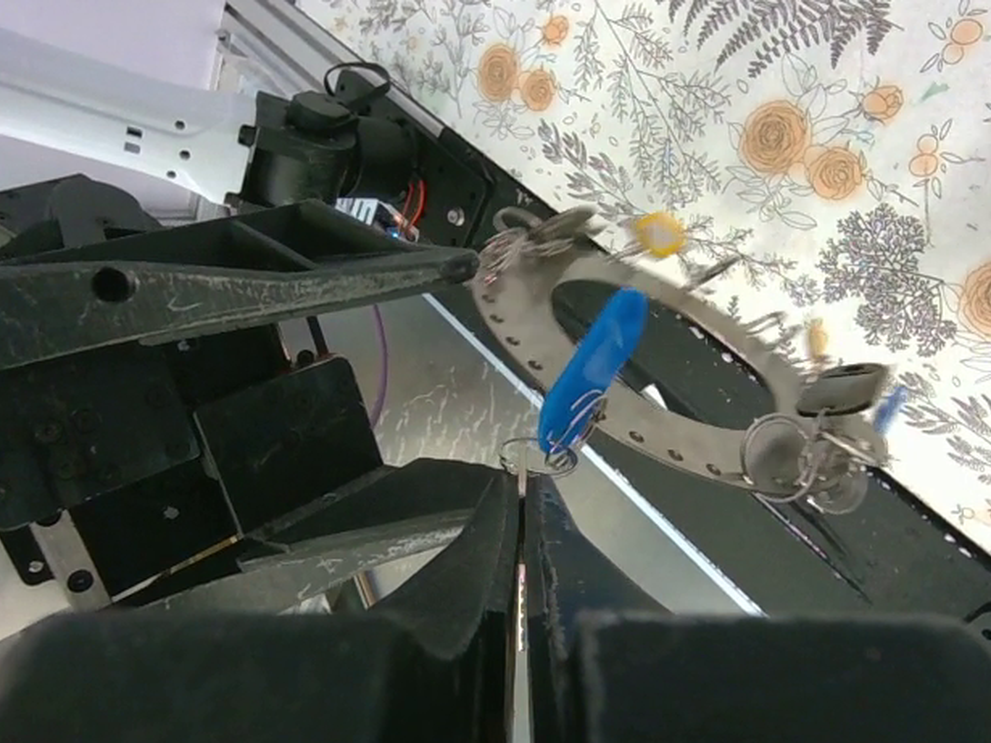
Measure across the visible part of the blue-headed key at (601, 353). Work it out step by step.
True size ~ 4.7 cm
Edge pixels: (545, 451), (637, 291)
Size in pixels = sqrt((637 - 545)**2 + (451 - 291)**2) = 185 px
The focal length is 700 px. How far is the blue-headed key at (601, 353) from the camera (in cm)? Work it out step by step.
Depth = focal length * true size / size in pixels = 700 * 4.7 / 185 = 17.8 cm
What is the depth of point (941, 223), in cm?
35.0
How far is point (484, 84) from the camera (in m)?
0.516
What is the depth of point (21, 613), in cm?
16.8
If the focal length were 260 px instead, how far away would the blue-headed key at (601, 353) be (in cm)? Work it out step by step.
Depth = focal length * true size / size in pixels = 260 * 4.7 / 185 = 6.6 cm
